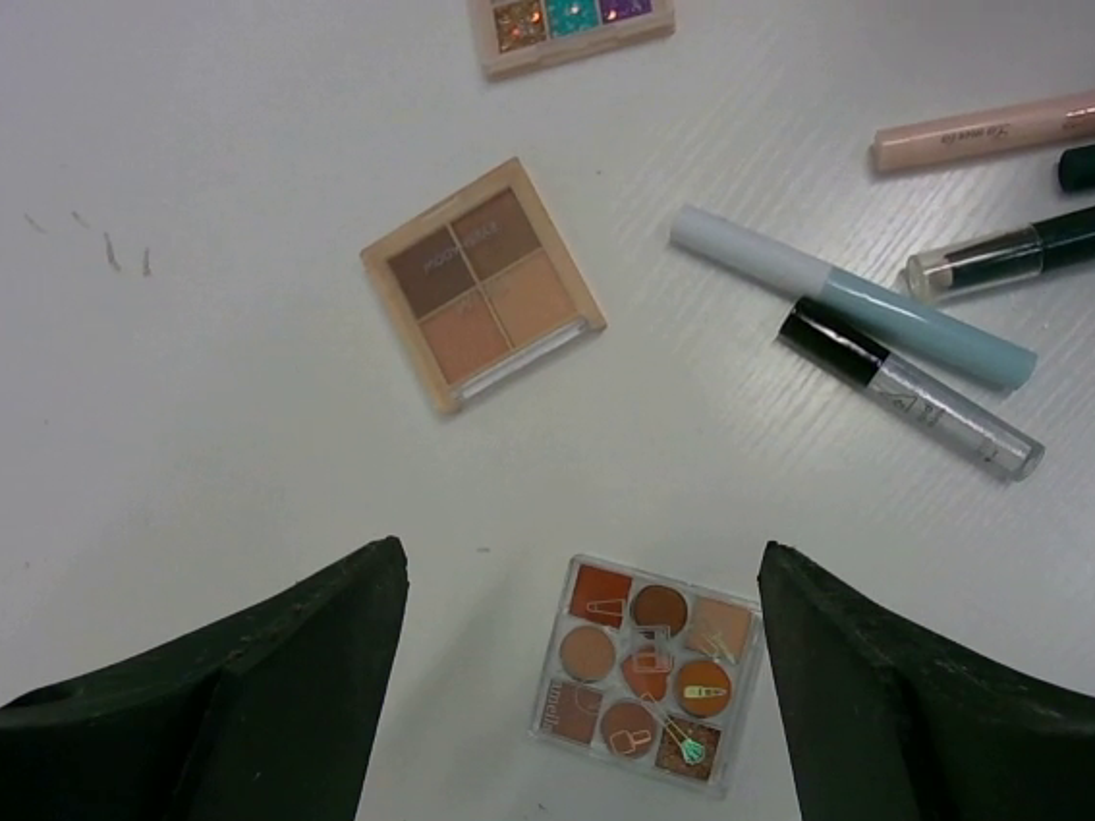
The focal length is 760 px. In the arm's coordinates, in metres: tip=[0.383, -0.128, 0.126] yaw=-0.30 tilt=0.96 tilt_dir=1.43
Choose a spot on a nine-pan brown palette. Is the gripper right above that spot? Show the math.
Nine-pan brown palette: at (653, 655)
Spot straight below the gripper: (667, 543)
Gap right in the picture ≈ -0.005 m
Gap up in the picture ≈ -0.038 m
Picture right, in the arm's axes = (cos(yaw), sin(yaw)) = (cos(-0.30), sin(-0.30)) = (0.955, -0.296)
Picture up, in the arm's axes = (-sin(yaw), cos(yaw)) = (0.296, 0.955)
Move = gap right × picture right + gap up × picture up = -0.005 × (0.955, -0.296) + (-0.038) × (0.296, 0.955) = (-0.016, -0.035) m
New position = tip + move = (0.383, -0.128) + (-0.016, -0.035) = (0.367, -0.163) m
Distance to move = √((-0.016)² + (-0.035)²) = 0.038 m
Lined up (within 0.02 m)? 0.038 ≥ 0.02, so no
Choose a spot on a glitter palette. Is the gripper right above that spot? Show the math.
Glitter palette: at (520, 33)
Spot straight below the gripper: (667, 543)
Gap right in the picture ≈ -0.049 m
Gap up in the picture ≈ 0.184 m
Picture right, in the arm's axes = (cos(yaw), sin(yaw)) = (cos(-0.30), sin(-0.30)) = (0.955, -0.296)
Picture up, in the arm's axes = (-sin(yaw), cos(yaw)) = (0.296, 0.955)
Move = gap right × picture right + gap up × picture up = -0.049 × (0.955, -0.296) + 0.184 × (0.296, 0.955) = (0.008, 0.190) m
New position = tip + move = (0.383, -0.128) + (0.008, 0.190) = (0.391, 0.062) m
Distance to move = √(0.008² + 0.190²) = 0.190 m
Lined up (within 0.02 m)? 0.190 ≥ 0.02, so no
